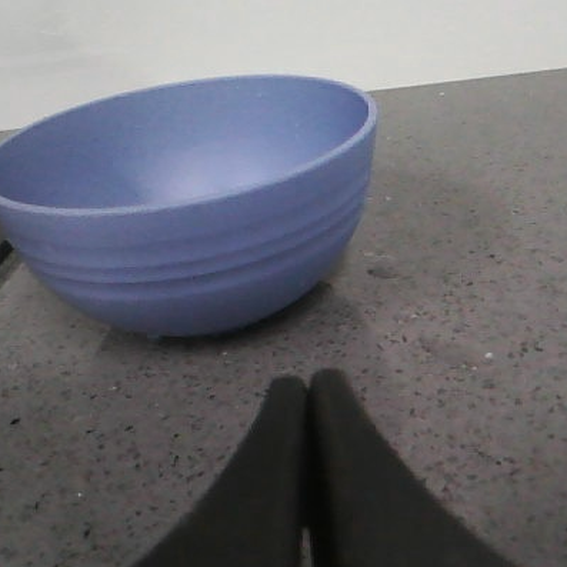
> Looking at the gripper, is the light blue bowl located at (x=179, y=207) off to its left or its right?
Left.
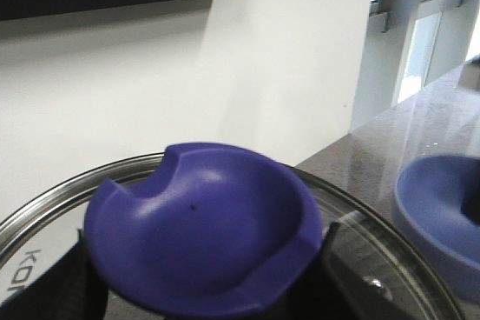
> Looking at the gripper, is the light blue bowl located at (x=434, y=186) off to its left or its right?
Right.
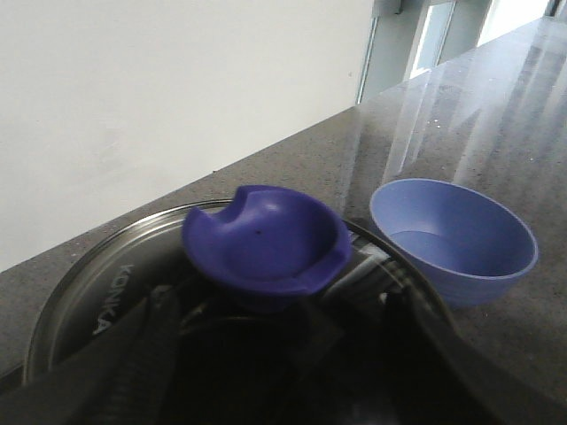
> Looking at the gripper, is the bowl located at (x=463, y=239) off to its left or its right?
Right.
